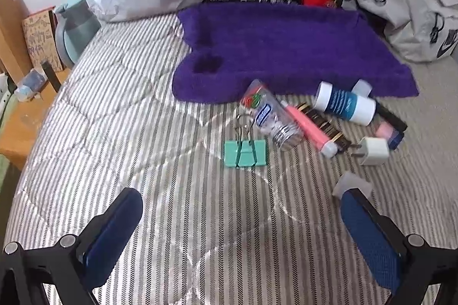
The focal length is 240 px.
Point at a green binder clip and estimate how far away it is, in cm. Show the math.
Position in the image: (245, 152)
Endpoints: (226, 141), (265, 141)
Size in pixels = 265 − 226 = 39 px
Physical size ≈ 4.1 cm
Distance from the camera = focal length × physical size / size in pixels = 240 × 4.1 / 39 = 25.2 cm
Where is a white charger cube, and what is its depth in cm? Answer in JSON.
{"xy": [373, 150], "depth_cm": 22.7}
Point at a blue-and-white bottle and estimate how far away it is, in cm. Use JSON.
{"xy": [345, 103], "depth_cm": 26.2}
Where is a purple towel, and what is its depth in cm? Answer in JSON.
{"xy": [284, 47], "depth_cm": 36.6}
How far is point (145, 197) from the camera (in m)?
0.210
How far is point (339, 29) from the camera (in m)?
0.421
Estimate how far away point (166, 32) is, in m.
0.394
